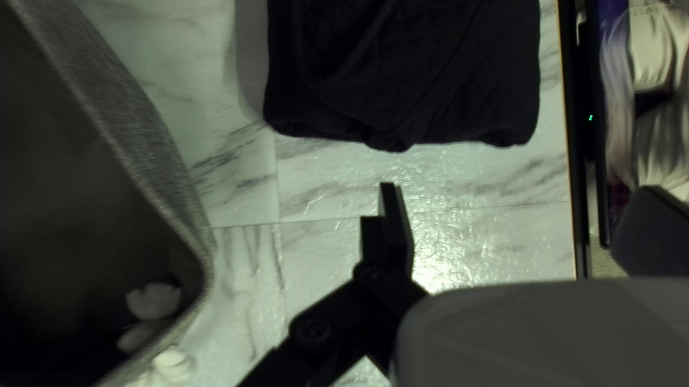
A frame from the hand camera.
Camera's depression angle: 76 deg
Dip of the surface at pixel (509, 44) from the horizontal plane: 11 deg
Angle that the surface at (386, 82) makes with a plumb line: 55 deg
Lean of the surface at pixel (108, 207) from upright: 90 deg
